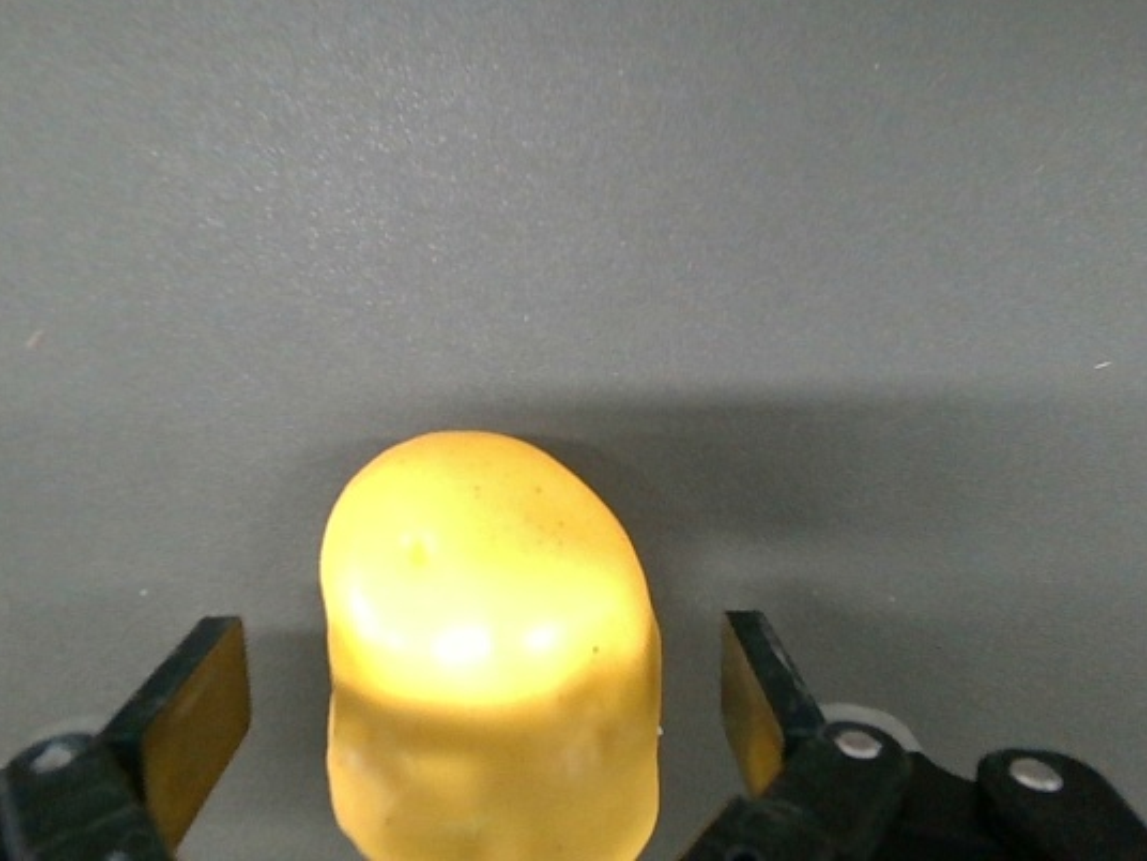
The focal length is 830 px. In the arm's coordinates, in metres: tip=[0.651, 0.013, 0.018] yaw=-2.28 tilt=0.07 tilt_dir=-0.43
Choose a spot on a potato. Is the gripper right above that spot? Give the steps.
Potato: pixel (486, 628)
Where the gripper would land: (487, 670)
Gap right in the picture ~ 0.003 m
Gap up in the picture ~ 0.017 m
Picture right, in the arm's axes = (cos(yaw), sin(yaw)) = (cos(-2.28), sin(-2.28)) = (-0.651, -0.759)
Picture up, in the arm's axes = (-sin(yaw), cos(yaw)) = (0.759, -0.651)
Move = gap right * picture right + gap up * picture up = 0.003 * (-0.651, -0.759) + 0.017 * (0.759, -0.651) = (0.011, -0.013) m
Goal = tip + move = (0.651, 0.013) + (0.011, -0.013) = (0.662, 0.000) m
Length of the move = sqrt(0.011**2 + (-0.013)**2) = 0.017 m
Lined up (within 0.02 m)? 0.017 < 0.02, so yes
